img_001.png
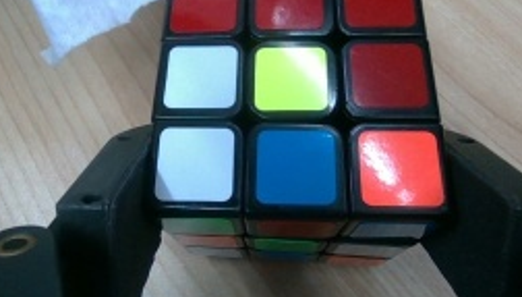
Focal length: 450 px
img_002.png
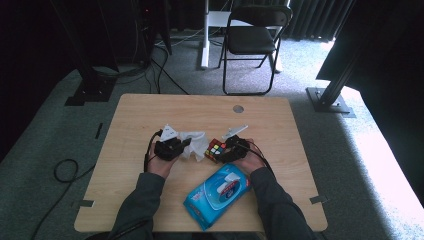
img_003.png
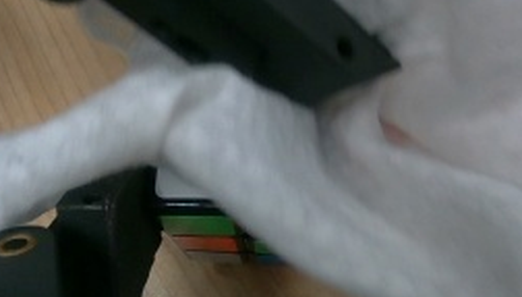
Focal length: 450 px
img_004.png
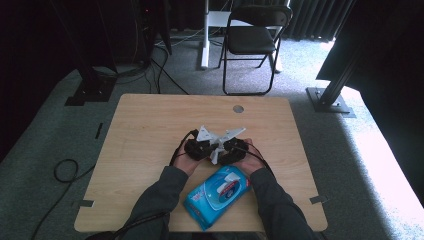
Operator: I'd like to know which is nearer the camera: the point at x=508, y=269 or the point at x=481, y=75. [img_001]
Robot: the point at x=508, y=269
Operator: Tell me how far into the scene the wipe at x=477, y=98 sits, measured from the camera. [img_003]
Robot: 3 inches
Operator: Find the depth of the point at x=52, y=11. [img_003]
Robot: 7 inches
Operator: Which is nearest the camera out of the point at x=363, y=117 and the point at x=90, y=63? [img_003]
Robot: the point at x=363, y=117
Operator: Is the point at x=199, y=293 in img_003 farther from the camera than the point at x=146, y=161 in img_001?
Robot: yes
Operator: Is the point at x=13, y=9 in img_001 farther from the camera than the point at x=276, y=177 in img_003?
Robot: yes
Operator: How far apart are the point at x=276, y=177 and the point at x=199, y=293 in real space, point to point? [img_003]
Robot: 4 inches
